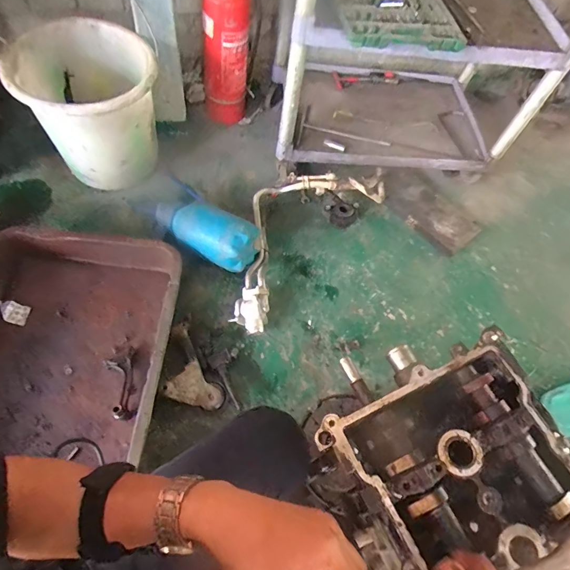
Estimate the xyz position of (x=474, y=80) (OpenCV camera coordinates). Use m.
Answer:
(0.775, -0.834, 1.598)

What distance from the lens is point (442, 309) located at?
3.442 feet

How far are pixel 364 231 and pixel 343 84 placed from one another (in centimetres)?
52.4

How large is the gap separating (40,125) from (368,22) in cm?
76.5

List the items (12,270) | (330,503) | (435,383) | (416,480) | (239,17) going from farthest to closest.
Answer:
(239,17)
(12,270)
(330,503)
(435,383)
(416,480)

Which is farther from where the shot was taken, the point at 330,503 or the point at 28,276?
the point at 28,276

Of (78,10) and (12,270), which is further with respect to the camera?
(78,10)

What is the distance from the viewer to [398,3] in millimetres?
885

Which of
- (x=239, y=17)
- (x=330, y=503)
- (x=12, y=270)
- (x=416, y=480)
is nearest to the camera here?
(x=416, y=480)

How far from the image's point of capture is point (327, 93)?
1282 mm

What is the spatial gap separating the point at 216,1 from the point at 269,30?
8.43 inches

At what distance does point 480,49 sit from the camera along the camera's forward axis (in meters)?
0.871

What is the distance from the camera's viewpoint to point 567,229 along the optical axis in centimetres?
128.4

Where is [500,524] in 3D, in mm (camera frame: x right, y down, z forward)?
(191, 212, 334)

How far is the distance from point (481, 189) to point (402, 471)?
126.3 cm

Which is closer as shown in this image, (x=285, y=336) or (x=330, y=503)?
(x=330, y=503)

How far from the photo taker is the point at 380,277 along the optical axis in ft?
3.578

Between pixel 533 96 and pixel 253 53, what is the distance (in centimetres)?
79.3

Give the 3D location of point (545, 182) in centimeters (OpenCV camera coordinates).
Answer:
(103.2, -40.6, 153.1)

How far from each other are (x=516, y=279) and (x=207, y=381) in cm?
94.2

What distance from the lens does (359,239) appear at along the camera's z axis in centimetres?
114.0

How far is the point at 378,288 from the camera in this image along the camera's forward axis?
1.072 meters

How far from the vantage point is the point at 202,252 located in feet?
3.140
